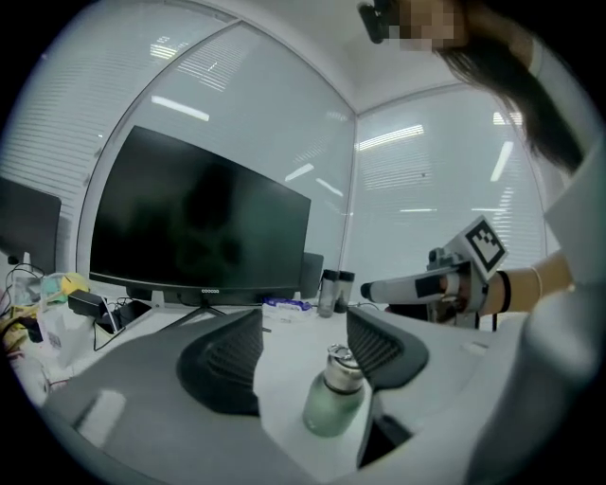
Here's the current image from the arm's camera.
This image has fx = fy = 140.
In terms of distance from the camera, does pixel column 246, row 364 exceed pixel column 319, row 346? Reply YES or NO.

NO

In terms of distance from the camera, does pixel column 362, row 167 exceed pixel column 190, row 274? Reply YES or NO.

YES

In terms of distance from the camera, does pixel column 204, row 140 exceed pixel column 264, row 130? Reply YES or NO.

NO

Give me the depth of pixel column 240, row 268. I need it in millimetres.

about 373mm

How much is the distance from pixel column 362, row 167 to pixel column 204, row 140, in millimetres?

about 1011mm

